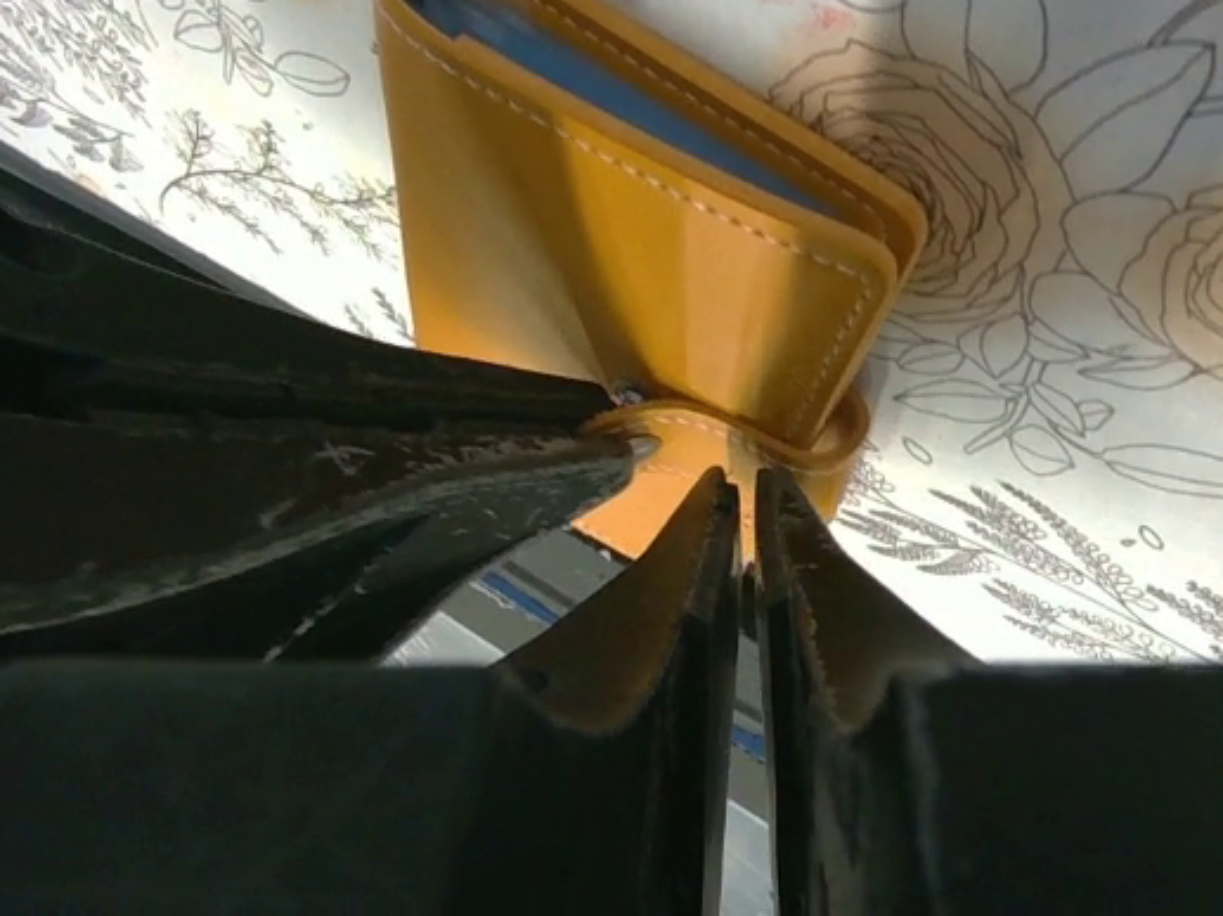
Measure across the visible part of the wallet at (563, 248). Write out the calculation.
Actual size ≈ 7.8 cm
Edges: (390, 140), (864, 436)
Size in the image = sqrt((864 - 390)^2 + (436 - 140)^2) = 559 px
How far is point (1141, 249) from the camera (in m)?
0.108
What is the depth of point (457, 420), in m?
0.128
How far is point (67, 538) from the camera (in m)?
0.079
